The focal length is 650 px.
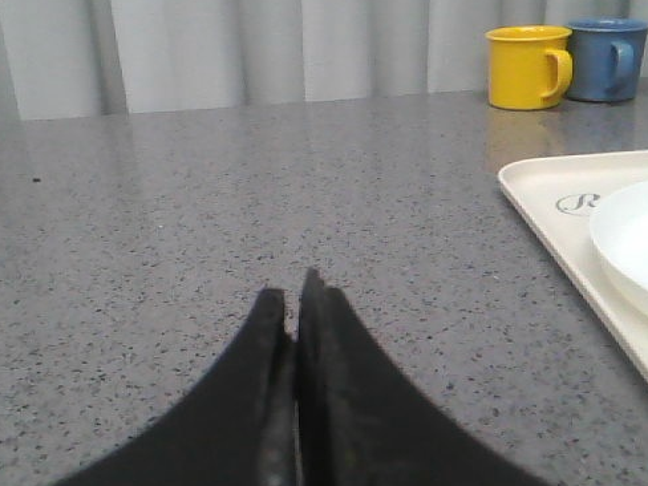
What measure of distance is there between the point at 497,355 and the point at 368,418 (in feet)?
0.69

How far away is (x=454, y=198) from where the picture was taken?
0.43 m

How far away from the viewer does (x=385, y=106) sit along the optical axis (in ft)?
2.22

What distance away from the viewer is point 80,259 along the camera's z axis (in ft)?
1.26

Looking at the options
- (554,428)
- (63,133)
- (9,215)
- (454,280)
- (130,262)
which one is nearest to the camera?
(554,428)

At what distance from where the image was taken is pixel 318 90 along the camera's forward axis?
705 millimetres

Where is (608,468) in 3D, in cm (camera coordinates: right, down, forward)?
(9.0, 7.1, 21.9)

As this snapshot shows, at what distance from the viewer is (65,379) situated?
10.96 inches

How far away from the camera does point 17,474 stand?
0.755 feet

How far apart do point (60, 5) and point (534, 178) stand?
1.671 feet

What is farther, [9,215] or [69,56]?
[69,56]

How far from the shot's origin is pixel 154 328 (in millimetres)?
310

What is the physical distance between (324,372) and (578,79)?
2.012 ft

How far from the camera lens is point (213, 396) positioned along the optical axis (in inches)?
3.20

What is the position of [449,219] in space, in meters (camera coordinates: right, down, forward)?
(0.076, -0.014, 0.400)

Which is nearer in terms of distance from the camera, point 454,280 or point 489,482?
point 489,482

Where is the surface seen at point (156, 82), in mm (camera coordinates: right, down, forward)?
(-183, -174, 693)

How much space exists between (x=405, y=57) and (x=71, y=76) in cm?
36.5

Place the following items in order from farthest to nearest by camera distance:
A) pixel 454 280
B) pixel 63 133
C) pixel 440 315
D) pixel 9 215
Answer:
1. pixel 63 133
2. pixel 9 215
3. pixel 454 280
4. pixel 440 315

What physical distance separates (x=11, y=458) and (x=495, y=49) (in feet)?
1.74

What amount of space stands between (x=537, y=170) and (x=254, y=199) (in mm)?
194

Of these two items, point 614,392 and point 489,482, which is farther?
point 614,392

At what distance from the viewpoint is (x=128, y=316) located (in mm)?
321
